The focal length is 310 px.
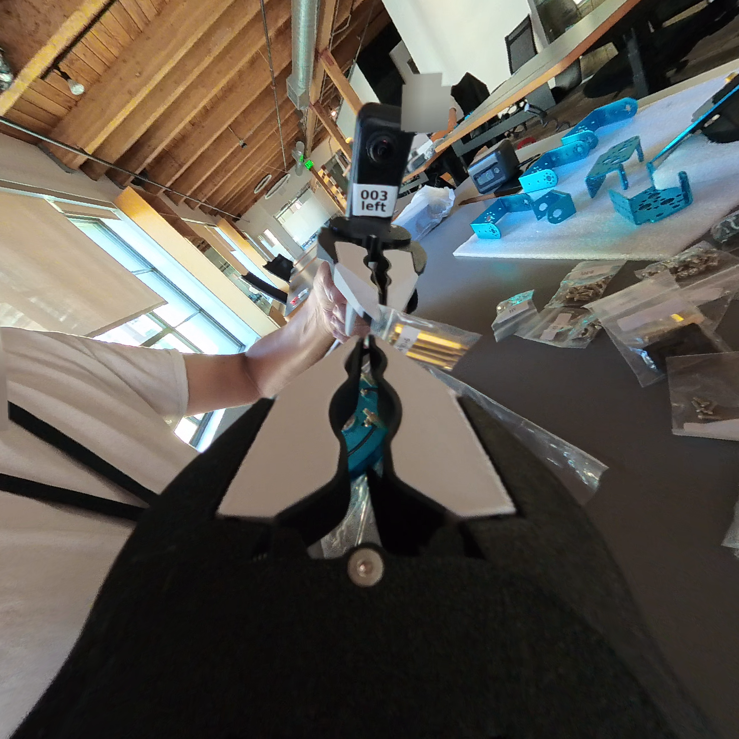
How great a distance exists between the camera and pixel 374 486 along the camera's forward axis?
252mm

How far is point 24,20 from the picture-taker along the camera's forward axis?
7.675ft

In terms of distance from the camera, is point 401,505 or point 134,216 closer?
point 401,505

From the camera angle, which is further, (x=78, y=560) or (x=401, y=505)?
(x=78, y=560)

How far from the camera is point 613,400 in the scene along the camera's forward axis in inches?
6.94

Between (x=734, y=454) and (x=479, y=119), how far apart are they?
2.08 m

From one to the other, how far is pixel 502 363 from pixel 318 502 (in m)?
0.23

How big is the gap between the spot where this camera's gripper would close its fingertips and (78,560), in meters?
0.27

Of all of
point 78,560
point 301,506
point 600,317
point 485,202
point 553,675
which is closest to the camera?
point 553,675

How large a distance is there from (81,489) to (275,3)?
644.1 centimetres

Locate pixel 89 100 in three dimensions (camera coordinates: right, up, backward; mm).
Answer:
(-3071, 2957, -3405)

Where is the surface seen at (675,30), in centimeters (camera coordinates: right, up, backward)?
(145.6, 161.3, -147.4)

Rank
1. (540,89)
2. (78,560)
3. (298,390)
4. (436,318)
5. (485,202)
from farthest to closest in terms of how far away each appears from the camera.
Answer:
(540,89), (485,202), (436,318), (78,560), (298,390)

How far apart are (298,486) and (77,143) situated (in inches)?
213.06

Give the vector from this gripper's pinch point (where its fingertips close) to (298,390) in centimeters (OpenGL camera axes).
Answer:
(-2.2, -2.2, 5.4)

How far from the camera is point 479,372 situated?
267 millimetres

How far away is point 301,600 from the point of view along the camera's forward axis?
0.156ft

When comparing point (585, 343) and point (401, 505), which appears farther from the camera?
point (585, 343)

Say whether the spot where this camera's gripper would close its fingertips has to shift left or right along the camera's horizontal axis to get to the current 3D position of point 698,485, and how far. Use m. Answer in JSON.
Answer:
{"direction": "right", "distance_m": 0.138}

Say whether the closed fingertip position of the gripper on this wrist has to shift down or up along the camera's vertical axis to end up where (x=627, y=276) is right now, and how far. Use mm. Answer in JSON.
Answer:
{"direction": "up", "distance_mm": 54}

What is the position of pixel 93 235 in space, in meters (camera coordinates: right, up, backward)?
(-3.364, 1.636, -3.782)

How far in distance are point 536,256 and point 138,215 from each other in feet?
17.83

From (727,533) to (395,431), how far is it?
0.14m

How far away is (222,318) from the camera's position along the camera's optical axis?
4.94 meters

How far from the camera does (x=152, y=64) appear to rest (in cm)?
340.5

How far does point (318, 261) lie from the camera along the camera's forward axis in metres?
2.02

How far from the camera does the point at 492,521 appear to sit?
0.06 meters
